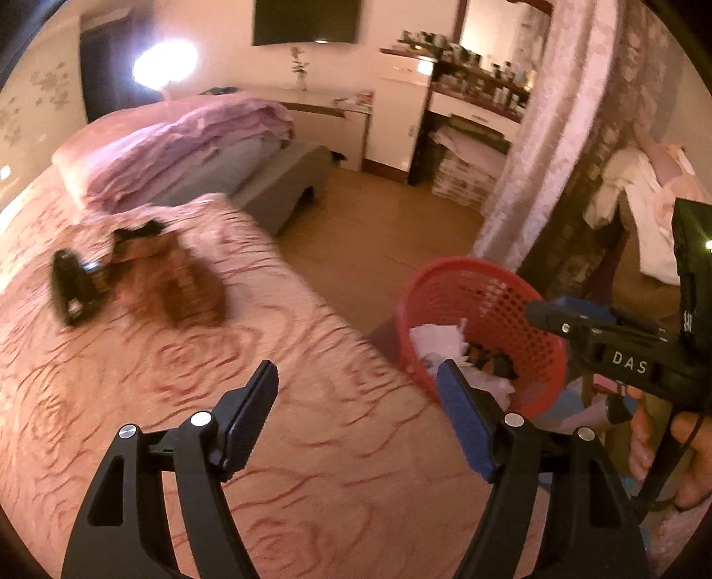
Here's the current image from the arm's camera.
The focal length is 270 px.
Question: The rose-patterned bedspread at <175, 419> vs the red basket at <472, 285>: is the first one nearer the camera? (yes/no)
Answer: yes

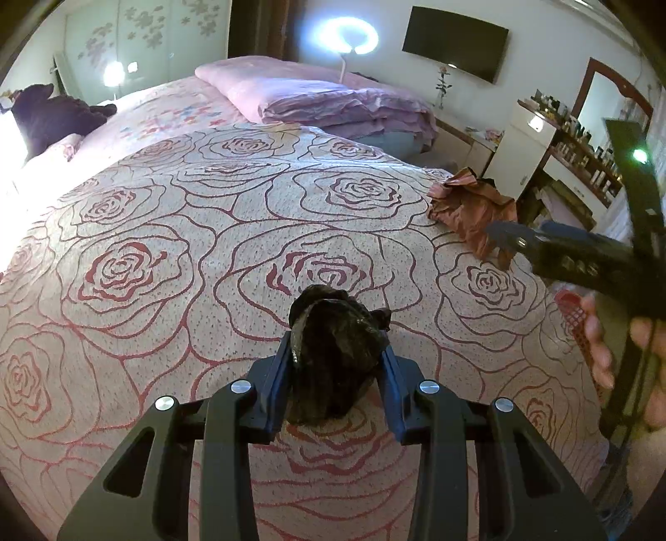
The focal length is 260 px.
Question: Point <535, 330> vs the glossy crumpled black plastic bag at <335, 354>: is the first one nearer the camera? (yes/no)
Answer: no

